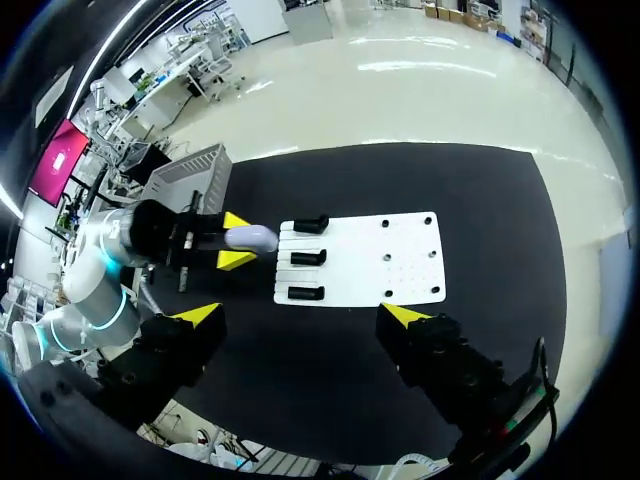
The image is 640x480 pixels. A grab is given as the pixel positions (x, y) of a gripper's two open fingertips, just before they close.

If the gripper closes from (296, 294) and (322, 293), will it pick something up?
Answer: No

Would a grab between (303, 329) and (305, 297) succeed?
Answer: No

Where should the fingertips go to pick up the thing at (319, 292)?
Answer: [[309, 282], [309, 306]]

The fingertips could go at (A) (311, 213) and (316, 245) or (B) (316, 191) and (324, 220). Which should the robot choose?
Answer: A

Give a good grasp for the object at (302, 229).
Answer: [[312, 217], [313, 240]]

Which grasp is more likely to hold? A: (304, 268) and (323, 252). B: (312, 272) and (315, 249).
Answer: B

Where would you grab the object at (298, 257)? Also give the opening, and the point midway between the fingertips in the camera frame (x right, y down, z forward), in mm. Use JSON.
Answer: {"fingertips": [[310, 272], [311, 249]], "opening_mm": 40, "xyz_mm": [5, 46, 364]}

